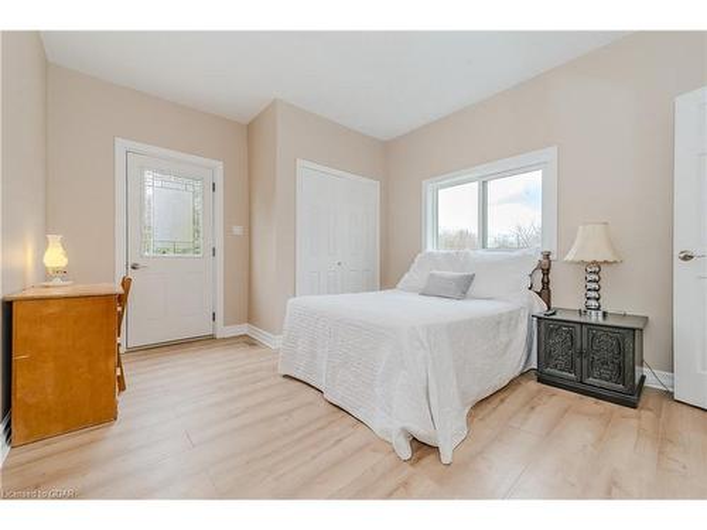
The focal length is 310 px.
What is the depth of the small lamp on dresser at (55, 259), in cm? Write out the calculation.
Edges: (55, 234), (55, 285)
Real span ≈ 36.5 cm
Span in the image = 285 - 234 = 51 px
Depth = focal length × real span / span in the image = 310 × 36.5 / 51 = 221.9 cm
